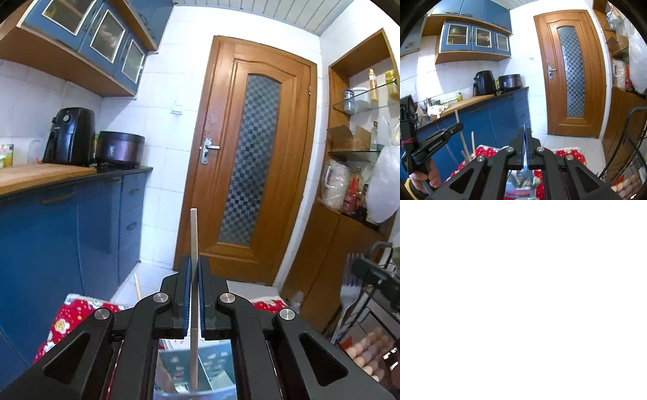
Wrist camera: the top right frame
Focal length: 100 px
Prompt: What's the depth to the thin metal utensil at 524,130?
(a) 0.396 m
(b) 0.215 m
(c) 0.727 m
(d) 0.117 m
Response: d

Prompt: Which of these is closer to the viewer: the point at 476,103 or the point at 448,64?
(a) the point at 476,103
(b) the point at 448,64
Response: a

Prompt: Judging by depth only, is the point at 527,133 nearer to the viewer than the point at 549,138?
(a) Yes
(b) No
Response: a

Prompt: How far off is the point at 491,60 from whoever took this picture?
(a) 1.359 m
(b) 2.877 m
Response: a

